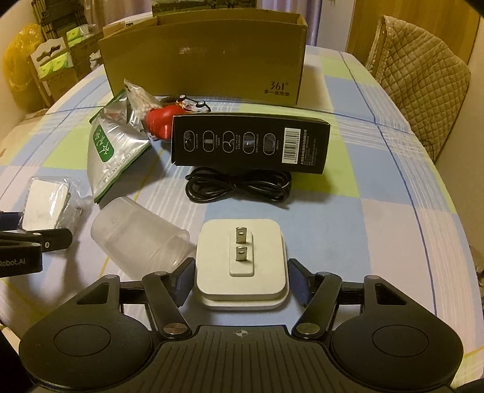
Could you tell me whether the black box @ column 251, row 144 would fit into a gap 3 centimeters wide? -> No
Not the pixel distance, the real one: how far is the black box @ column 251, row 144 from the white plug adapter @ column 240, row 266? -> ~9.5 centimeters
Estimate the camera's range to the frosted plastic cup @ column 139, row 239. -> ~15.4 centimeters
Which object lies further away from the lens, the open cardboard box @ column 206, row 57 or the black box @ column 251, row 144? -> The open cardboard box
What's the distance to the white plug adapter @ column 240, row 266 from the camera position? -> ~12.0 centimeters
